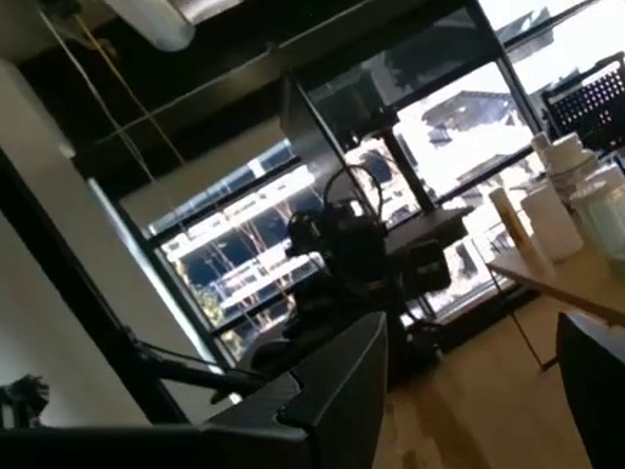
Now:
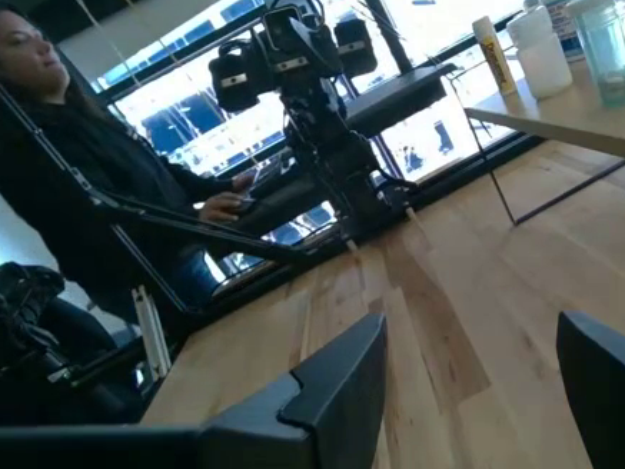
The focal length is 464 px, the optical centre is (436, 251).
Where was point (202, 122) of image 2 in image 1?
[235, 256]
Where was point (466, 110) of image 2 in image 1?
[489, 264]
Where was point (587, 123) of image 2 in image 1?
[600, 295]
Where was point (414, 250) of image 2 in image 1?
[445, 395]
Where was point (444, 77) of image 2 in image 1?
[464, 217]
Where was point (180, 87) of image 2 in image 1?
[219, 227]
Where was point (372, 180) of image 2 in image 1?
[401, 322]
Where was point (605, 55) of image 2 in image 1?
[609, 235]
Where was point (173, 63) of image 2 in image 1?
[215, 209]
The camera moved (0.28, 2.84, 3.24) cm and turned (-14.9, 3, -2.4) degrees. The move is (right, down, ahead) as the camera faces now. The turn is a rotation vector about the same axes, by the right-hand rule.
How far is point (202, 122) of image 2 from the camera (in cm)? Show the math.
Same point in image 1: (235, 256)
Lens distortion: small
Corrected for the turn = (235, 256) rotated by (14.9, -3, 2.4) degrees = (200, 122)
Disparity in x = 200 − 202 = -2 px, too small to triangulate
Estimated depth ≈ 298.5 cm
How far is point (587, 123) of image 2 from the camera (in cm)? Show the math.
Same point in image 1: (600, 295)
Lens distortion: small
Corrected for the turn = (600, 295) rotated by (14.9, -3, 2.4) degrees = (575, 180)
Disparity in y = 180 − 123 = 57 px
Pixels from centre = 180 − 251 = -71 px
Depth = (focal length × move down − pixels from centre × move ahead) ÷ disparity = (464 × 2.84 − (-71) × 3.24) ÷ 57 = (1317.76 − (-230.04)) ÷ 57 = 1547.8 ÷ 57 = 27.2 cm
